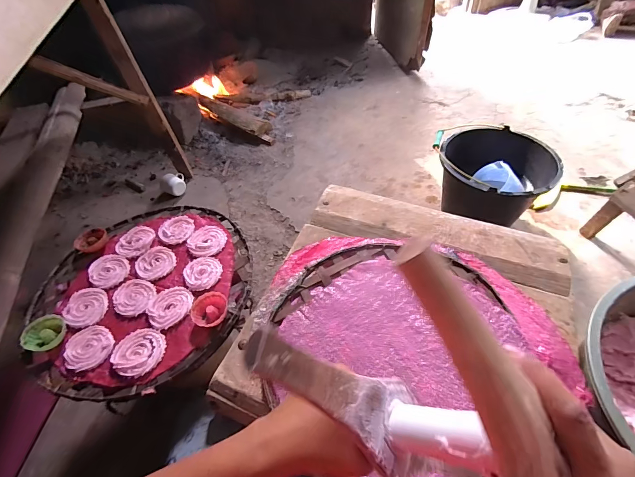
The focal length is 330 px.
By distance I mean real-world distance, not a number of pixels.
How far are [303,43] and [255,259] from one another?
1877 mm

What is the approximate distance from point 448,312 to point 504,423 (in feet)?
0.218

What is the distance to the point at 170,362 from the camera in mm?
536

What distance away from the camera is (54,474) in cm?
71.5

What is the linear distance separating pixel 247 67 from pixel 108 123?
32.44 inches

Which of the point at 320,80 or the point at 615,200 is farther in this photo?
the point at 320,80

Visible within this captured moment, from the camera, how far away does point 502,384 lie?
0.166m

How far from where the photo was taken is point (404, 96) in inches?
66.07

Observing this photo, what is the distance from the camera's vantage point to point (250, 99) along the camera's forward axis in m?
1.718

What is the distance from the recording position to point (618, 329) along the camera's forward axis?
0.590 metres

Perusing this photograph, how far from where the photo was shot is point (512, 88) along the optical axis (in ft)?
5.541

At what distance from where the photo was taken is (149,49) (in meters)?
1.317

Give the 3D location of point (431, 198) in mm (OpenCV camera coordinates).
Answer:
(416, -144, 1196)

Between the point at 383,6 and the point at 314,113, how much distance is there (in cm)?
95.0

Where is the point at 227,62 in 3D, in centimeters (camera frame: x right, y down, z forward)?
(-51.7, -101.4, 189.1)

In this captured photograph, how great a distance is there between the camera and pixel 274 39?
2.205 m

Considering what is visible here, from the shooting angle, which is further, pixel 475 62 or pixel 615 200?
pixel 475 62

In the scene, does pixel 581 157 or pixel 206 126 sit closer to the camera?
pixel 581 157

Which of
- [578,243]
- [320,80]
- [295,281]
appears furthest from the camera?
[320,80]

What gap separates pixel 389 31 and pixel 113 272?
2.016 meters

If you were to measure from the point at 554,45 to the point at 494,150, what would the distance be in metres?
1.593

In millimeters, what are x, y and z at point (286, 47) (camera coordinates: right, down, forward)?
(-215, -1316, 2267)

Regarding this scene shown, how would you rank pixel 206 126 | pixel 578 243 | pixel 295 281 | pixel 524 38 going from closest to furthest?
pixel 295 281, pixel 578 243, pixel 206 126, pixel 524 38
